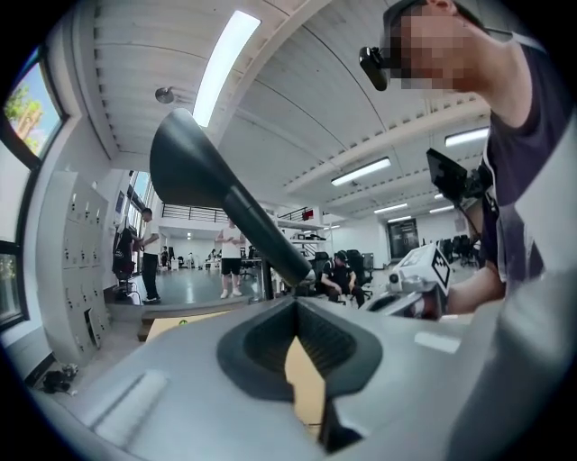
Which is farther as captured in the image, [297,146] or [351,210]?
[351,210]

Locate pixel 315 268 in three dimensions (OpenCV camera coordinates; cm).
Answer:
(46.2, 76.7, 265.6)

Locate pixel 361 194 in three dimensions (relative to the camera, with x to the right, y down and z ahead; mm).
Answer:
(2036, -1087, 3704)

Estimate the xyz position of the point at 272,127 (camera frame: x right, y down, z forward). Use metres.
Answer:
(-0.249, -1.334, 1.498)

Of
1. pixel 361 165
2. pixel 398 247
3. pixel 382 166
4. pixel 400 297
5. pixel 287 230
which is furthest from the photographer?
pixel 398 247

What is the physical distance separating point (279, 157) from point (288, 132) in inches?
26.18

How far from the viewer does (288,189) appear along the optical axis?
3320mm

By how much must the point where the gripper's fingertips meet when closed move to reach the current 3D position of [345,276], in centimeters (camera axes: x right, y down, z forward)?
(84.6, 68.5, 191.6)

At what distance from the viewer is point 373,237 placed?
4.701 metres

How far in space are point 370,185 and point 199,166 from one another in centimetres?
412.2

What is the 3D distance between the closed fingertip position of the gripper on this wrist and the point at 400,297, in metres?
0.188

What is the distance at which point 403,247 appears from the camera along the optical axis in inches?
184.69

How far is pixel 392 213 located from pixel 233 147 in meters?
5.516

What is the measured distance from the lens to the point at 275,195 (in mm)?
3387

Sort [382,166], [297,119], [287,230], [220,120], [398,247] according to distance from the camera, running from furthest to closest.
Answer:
[398,247]
[287,230]
[382,166]
[297,119]
[220,120]

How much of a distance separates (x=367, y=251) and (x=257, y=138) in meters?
5.059

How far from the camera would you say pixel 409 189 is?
10.851 feet

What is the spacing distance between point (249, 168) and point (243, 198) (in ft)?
9.097

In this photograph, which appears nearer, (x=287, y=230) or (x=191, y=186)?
(x=191, y=186)

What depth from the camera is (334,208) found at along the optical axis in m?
4.583

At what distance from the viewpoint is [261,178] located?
295.0 centimetres

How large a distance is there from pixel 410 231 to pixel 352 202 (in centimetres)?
299.3

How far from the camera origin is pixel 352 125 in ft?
5.096

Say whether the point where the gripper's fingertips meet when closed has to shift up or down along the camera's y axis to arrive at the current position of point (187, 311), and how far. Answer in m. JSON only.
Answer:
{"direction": "down", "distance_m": 1.238}

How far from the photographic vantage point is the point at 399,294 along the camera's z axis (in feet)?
0.597

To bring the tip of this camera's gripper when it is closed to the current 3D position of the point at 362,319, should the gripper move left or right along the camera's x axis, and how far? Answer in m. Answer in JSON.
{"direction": "right", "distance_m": 0.033}

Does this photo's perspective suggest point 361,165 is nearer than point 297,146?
No
